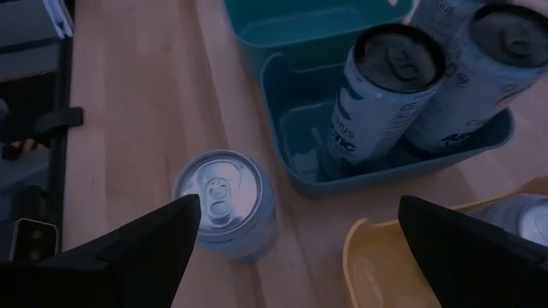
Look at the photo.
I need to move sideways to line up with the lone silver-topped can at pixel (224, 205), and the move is 4.0 centimeters to the left.
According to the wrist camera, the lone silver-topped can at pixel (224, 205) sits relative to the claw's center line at 3.0 centimeters down.
